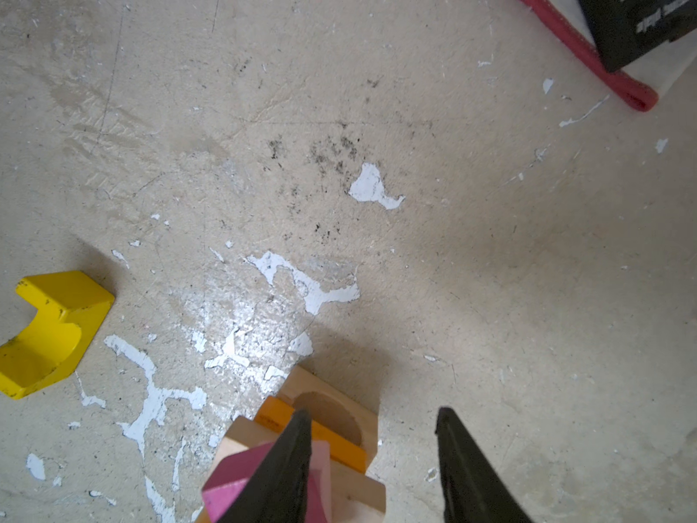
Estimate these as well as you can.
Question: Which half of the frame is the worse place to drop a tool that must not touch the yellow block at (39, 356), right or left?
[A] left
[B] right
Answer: A

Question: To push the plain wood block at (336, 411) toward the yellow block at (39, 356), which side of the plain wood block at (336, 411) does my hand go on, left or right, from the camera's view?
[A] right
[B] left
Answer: A

